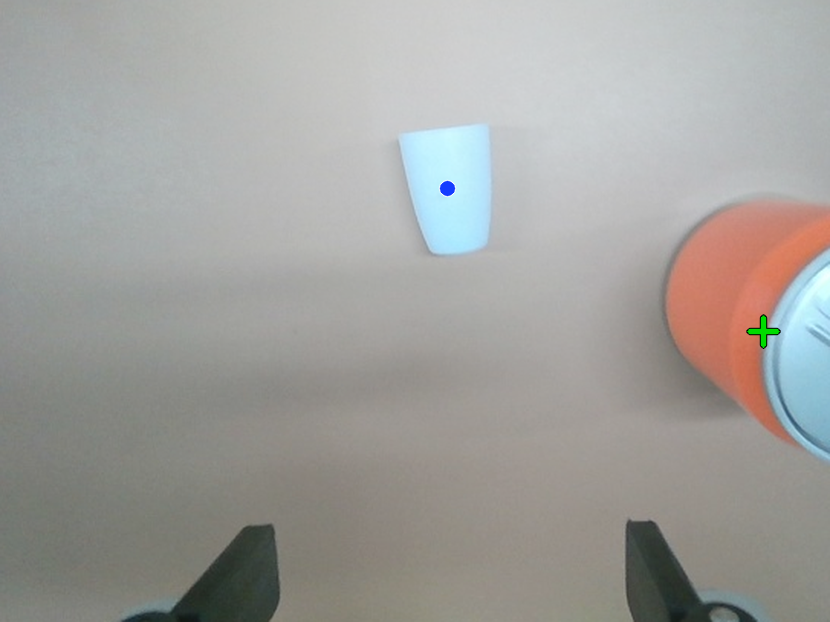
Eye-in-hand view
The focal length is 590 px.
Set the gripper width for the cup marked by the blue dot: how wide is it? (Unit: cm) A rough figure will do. roughly 7 centimeters
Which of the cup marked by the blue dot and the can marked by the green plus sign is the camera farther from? the cup
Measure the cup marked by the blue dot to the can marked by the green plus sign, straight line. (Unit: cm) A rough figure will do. roughly 26 centimeters
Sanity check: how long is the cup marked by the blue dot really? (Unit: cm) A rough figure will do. roughly 11 centimeters
